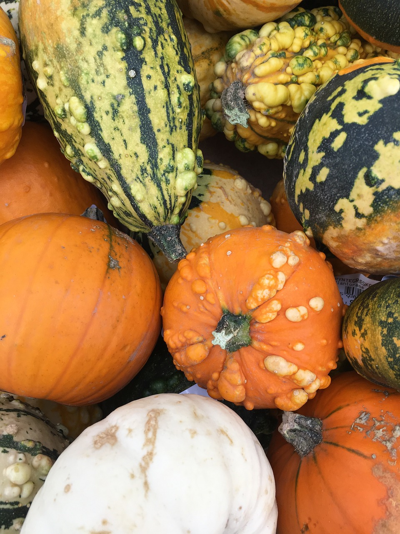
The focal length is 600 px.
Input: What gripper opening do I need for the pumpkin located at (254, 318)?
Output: 9.9 cm
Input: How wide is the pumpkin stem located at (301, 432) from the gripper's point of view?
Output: 2.5 cm
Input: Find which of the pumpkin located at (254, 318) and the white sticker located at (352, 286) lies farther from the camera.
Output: the white sticker
